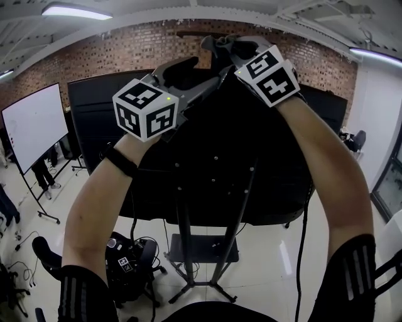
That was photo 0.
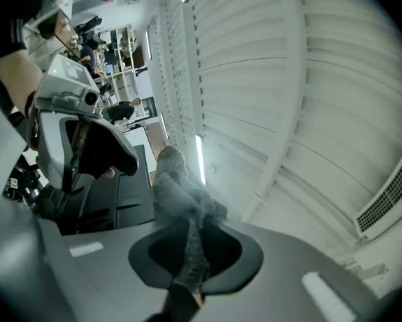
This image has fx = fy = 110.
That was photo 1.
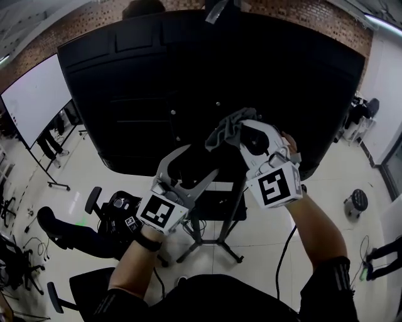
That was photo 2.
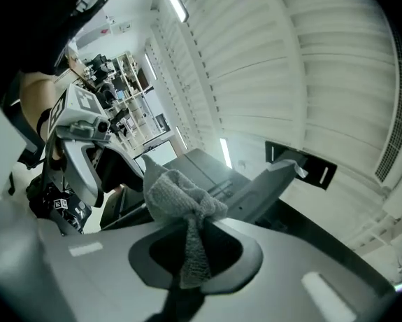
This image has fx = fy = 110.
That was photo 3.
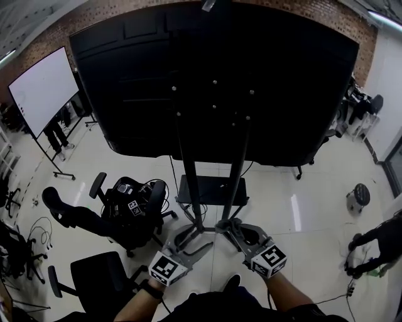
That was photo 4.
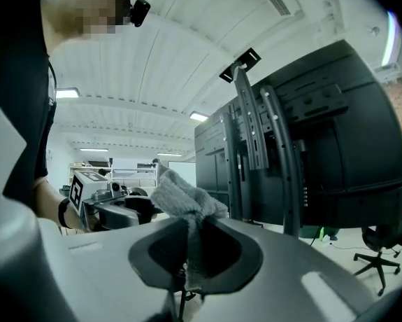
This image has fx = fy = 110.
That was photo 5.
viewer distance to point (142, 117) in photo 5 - 98.5 in
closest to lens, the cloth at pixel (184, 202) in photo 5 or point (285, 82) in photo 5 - the cloth at pixel (184, 202) in photo 5
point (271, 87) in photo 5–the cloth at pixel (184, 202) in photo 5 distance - 16.8 in
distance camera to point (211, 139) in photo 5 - 23.7 in
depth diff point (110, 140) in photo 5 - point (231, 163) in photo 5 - 117.0 in
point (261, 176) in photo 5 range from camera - 15.9 in
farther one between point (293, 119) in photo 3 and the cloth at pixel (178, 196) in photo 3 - point (293, 119) in photo 3
